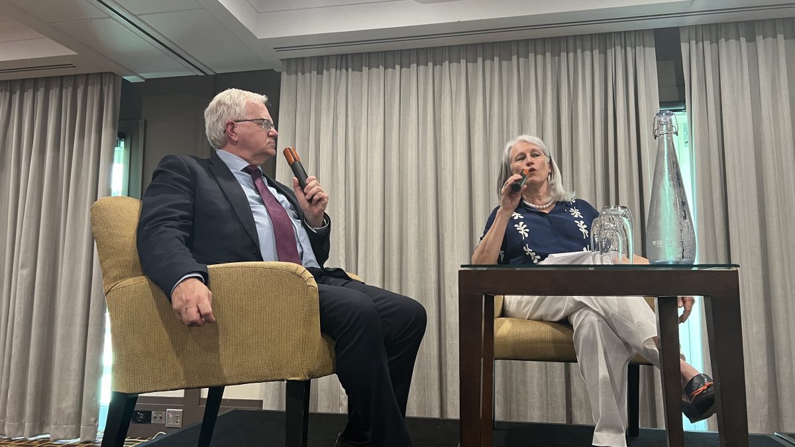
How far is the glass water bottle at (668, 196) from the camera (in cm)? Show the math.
Edge pixels: (671, 111), (671, 264)
Physical size ≈ 36.7 cm
Size in the image = 264 - 111 = 153 px
Focal length ≈ 580 px
Distance = focal length · physical size / size in the image = 580 · 36.7 / 153 = 139.1 cm
